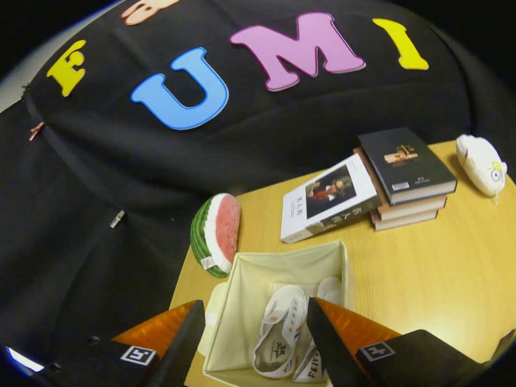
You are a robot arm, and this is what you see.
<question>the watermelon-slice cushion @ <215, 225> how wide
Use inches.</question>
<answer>5.5 in.</answer>
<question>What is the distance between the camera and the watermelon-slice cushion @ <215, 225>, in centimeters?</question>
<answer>58.3 cm.</answer>
